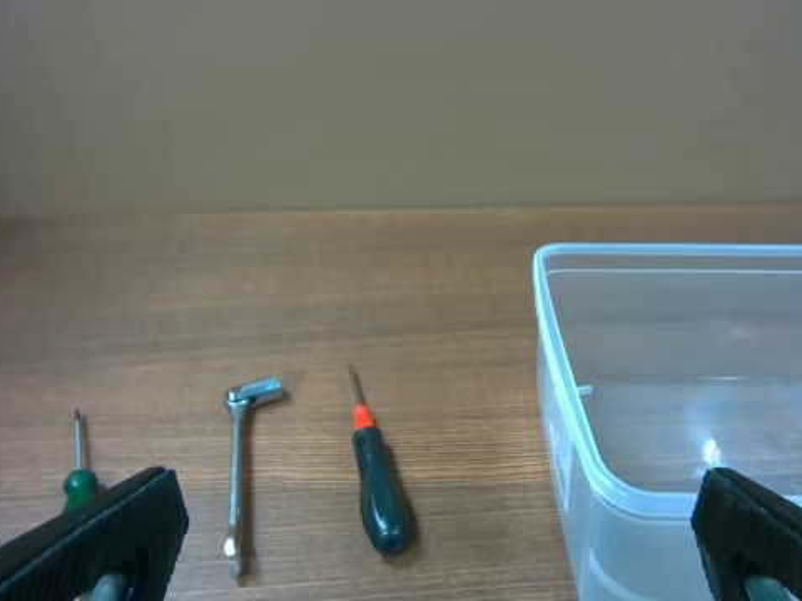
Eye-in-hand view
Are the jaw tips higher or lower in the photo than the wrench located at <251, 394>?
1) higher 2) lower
2
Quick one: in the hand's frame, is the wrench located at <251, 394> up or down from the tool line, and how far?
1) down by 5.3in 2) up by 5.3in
1
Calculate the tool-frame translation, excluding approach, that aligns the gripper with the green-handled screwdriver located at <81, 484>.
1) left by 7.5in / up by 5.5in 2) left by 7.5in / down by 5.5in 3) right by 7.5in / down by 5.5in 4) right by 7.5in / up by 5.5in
2
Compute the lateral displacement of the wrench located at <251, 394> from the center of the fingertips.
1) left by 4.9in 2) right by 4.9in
1
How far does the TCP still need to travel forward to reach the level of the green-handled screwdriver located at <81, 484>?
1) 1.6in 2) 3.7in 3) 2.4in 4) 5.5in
4
